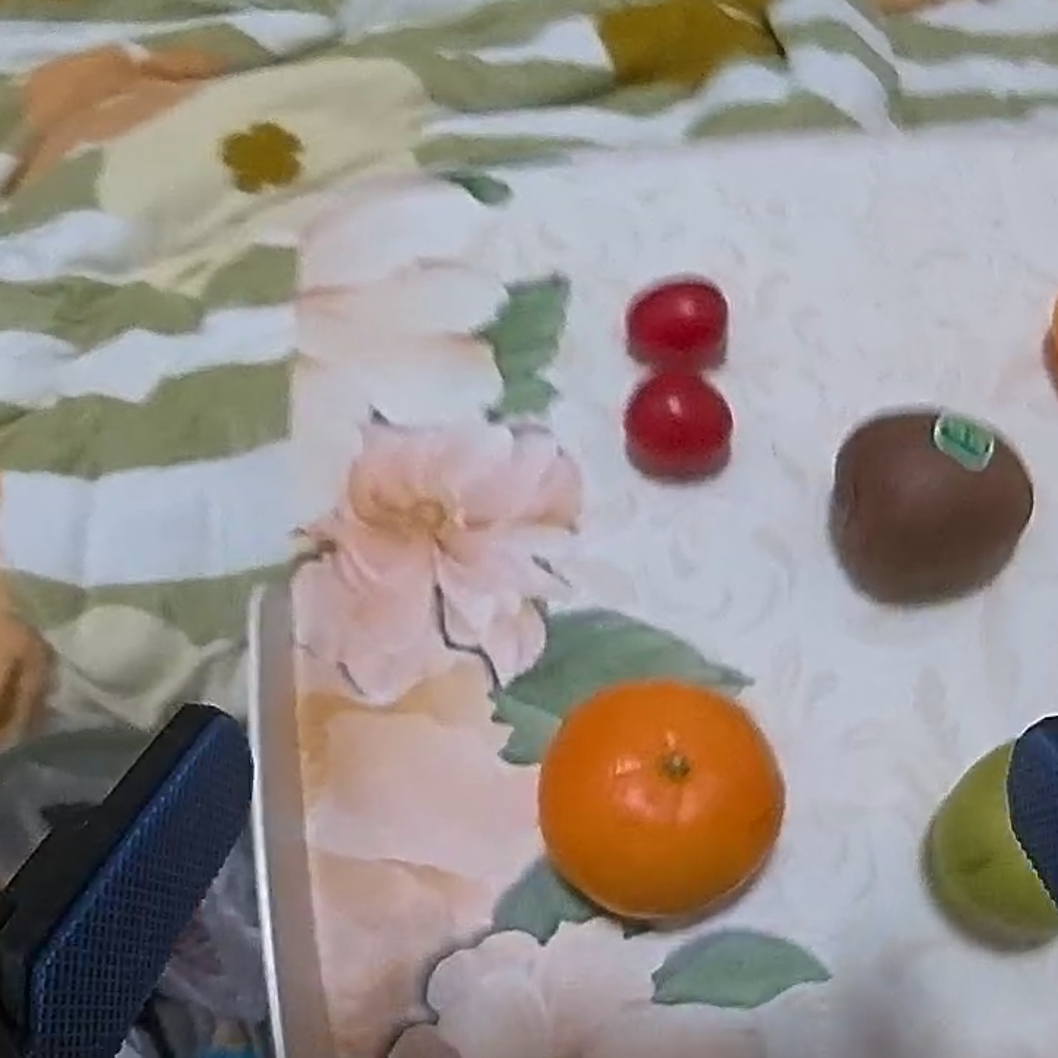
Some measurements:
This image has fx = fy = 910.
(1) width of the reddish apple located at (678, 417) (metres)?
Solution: I'd put it at 0.034 metres.
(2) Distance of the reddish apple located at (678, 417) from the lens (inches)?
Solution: The camera is 10.8 inches from the reddish apple located at (678, 417).
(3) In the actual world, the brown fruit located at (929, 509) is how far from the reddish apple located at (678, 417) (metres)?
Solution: roughly 0.081 metres
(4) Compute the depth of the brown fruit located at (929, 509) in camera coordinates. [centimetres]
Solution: 24.1 centimetres.
